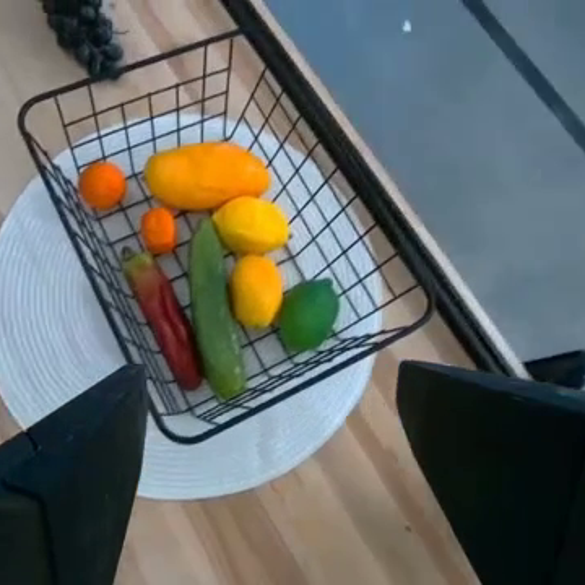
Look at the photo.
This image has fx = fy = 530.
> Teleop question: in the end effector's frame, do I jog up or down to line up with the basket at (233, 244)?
down
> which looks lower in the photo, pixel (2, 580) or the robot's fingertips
pixel (2, 580)
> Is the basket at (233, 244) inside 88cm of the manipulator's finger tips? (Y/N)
Y
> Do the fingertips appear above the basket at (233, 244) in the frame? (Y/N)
N
